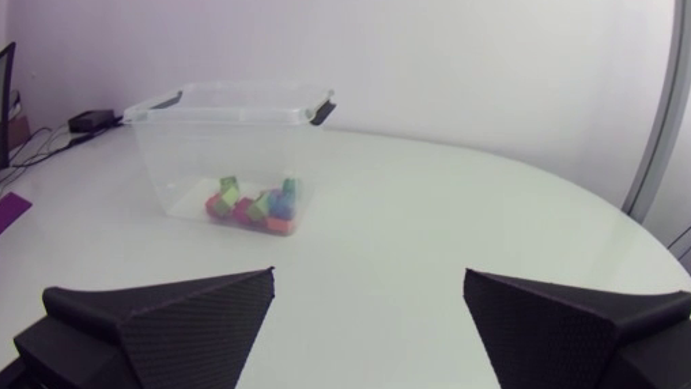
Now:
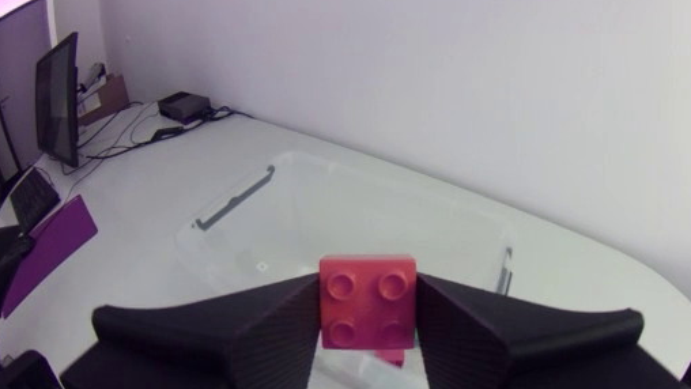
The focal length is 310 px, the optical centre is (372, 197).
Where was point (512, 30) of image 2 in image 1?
[336, 3]
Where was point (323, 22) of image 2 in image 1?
[206, 24]
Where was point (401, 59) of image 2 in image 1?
[263, 40]
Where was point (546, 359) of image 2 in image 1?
on the gripper
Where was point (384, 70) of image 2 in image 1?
[251, 51]
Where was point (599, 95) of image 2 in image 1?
[404, 32]
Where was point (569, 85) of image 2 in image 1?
[381, 30]
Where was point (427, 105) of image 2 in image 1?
[284, 70]
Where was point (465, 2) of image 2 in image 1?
out of view
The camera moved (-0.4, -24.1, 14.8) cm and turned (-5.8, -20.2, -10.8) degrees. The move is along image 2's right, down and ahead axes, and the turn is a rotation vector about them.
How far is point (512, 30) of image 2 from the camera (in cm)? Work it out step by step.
Same point in image 1: (336, 3)
Lens distortion: too large to triangulate
Depth by eye ≈ 41.0 cm
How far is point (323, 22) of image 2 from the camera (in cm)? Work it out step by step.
Same point in image 1: (206, 24)
Lens distortion: too large to triangulate
Depth by eye ≈ 58.7 cm
